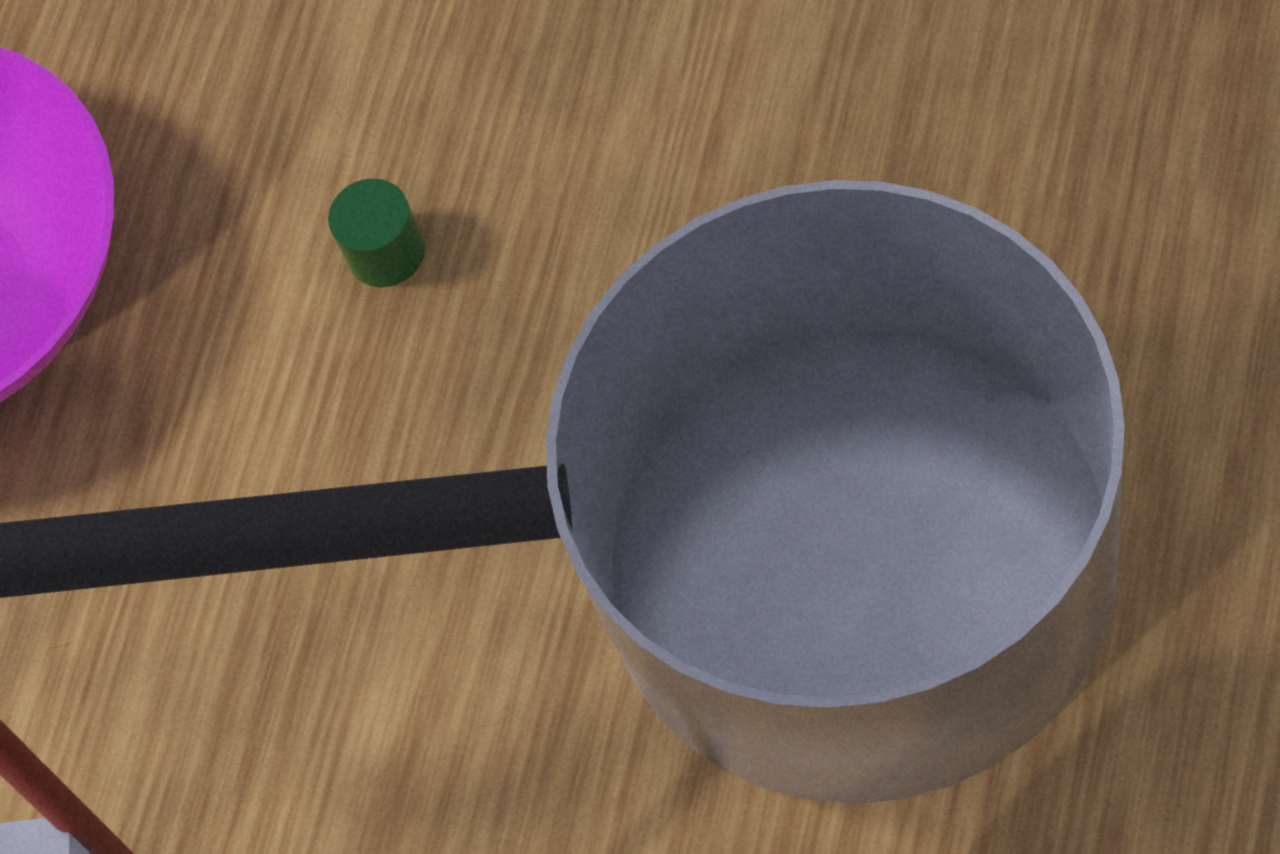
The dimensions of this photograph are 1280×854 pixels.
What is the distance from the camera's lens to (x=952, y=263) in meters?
0.96

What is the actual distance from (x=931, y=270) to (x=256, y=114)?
0.27 meters

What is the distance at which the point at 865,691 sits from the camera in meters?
0.96

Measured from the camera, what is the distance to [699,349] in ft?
3.26

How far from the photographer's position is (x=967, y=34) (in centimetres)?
106.1

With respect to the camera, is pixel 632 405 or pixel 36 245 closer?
pixel 632 405

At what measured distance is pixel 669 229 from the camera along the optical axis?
104.6 centimetres

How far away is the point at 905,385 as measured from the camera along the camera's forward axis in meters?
1.00

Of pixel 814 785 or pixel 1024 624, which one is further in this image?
pixel 814 785

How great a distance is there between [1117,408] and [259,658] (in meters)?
0.30

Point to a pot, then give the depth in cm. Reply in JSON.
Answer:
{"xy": [772, 492], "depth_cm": 99.5}

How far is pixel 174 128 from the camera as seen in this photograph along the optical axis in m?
1.09

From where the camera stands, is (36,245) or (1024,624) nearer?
(1024,624)

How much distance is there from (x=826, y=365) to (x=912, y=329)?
0.03 m

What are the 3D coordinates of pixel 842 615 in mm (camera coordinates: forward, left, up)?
(973, -64, -60)

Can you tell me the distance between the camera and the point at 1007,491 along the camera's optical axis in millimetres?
983

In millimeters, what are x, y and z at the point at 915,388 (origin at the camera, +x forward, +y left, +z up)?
(1003, -90, 13)

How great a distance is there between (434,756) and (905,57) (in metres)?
0.29
